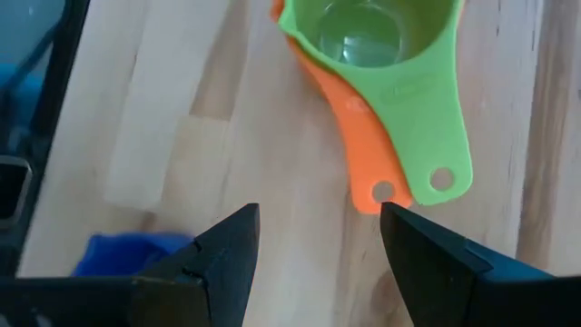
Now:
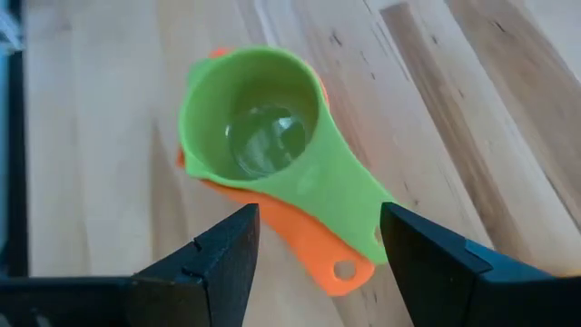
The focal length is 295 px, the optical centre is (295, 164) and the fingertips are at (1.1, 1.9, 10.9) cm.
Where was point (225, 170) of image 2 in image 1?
[312, 40]
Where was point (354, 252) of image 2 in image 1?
[403, 181]
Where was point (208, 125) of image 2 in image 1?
out of view
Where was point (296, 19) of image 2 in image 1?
out of view
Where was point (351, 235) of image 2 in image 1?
[412, 164]
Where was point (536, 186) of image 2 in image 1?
out of view
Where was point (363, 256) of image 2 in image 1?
[408, 188]
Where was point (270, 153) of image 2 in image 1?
[358, 50]
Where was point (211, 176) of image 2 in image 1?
[300, 38]
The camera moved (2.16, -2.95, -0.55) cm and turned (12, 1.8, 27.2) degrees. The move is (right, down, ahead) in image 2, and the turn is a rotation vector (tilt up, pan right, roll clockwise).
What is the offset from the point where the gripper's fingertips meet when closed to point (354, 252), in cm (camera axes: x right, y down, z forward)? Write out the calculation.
Same point in image 1: (403, 181)
Lens distortion: small
Without the rotation = (403, 181) rotated by (-12, -1.8, -27.2) degrees = (405, 191)
Parallax in y = 191 - 252 = -61 px
Pixels from centre = 191 - 164 = 27 px
Depth = (focal length * move down - pixels from centre * move ahead) / parallax = (295 * (-2.95) - 27 * (-0.55)) / (-61) = (-870.25 - (-14.85)) / (-61) = -855.4 / (-61) = 14.0 cm
Right of the camera = (x - centre x) * depth / focal length = (354 - 295) * 14.0 / 295 = 2.8 cm
Down from the camera = (y - centre y) * depth / focal length = (252 - 164) * 14.0 / 295 = 4.2 cm
From the fingertips = (right, down, depth) - fingertips = (2.8, 4.2, 14.0) - (1.1, 1.9, 10.9) = (1.7, 2.3, 3.1) cm
Between the fingers? no
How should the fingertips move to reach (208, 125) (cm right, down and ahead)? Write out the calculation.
Same point in image 1: out of view, so can't triangulate
Depth by eye: about 18.0 cm
Right of the camera = (x - centre x) * depth / focal length = (208 - 295) * 18.0 / 295 = -5.3 cm
Down from the camera = (y - centre y) * depth / focal length = (125 - 164) * 18.0 / 295 = -2.4 cm
From the fingertips = (right, down, depth) - fingertips = (-5.3, -2.4, 18.0) - (1.1, 1.9, 10.9) = (-6.4, -4.3, 7.1) cm
Between the fingers? no
